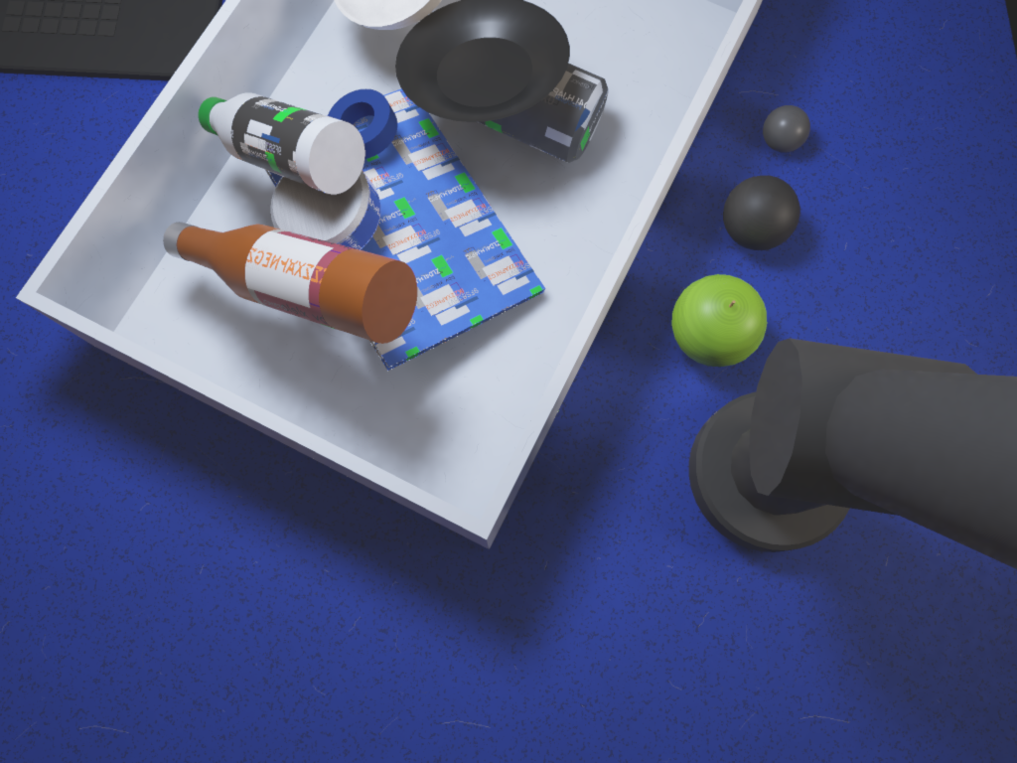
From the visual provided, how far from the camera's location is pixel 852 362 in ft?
1.584

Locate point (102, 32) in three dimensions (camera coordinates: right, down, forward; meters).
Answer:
(-0.401, -0.345, 0.795)

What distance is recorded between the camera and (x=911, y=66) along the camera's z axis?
2.650 feet

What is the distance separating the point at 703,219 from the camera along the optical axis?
0.762 metres

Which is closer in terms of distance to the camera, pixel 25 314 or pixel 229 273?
pixel 229 273

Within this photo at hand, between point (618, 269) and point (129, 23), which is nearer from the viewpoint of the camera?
point (618, 269)

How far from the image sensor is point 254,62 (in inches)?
29.11

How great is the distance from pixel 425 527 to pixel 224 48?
444 millimetres

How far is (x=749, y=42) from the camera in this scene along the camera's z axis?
32.03 inches

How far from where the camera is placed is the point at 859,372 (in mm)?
478

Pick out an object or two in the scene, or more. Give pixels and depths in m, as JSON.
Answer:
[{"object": "plate", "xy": [482, 59], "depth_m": 0.699}]

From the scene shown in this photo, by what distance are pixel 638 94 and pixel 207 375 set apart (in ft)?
1.604

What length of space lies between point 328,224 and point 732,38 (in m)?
0.370

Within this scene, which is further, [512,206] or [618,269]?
[512,206]

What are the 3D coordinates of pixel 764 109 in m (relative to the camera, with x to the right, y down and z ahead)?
(0.252, -0.268, 0.794)

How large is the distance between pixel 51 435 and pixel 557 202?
0.500 m

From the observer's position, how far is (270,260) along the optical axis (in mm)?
585

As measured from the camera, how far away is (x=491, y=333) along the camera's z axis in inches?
28.67
